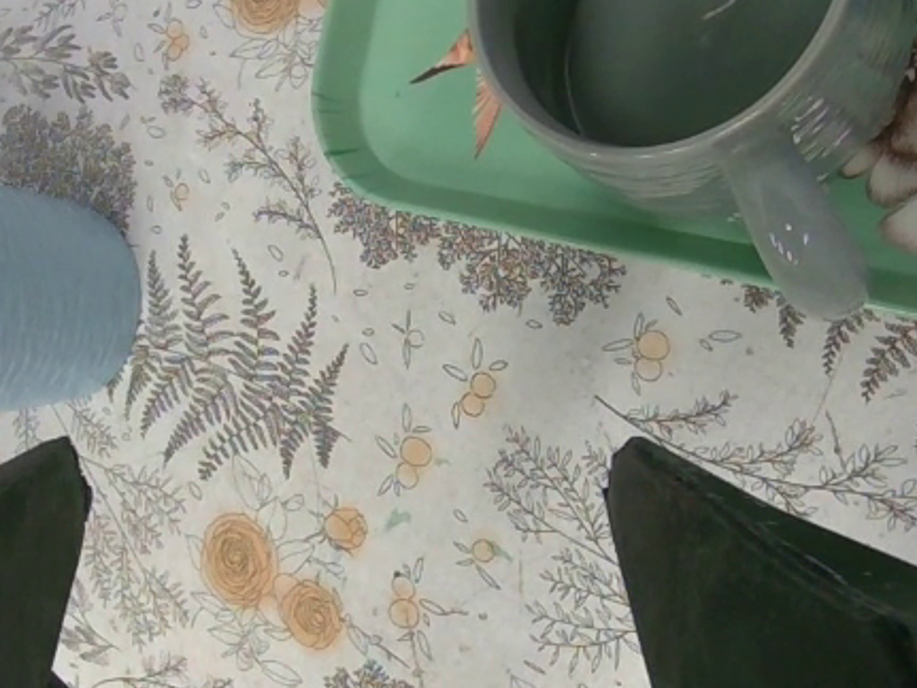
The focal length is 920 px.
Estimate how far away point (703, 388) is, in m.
0.287
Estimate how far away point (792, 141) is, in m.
0.205
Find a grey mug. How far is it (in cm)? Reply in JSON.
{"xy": [643, 103], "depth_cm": 29.0}
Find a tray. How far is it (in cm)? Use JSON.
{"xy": [394, 124], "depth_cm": 34.1}
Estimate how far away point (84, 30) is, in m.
0.435
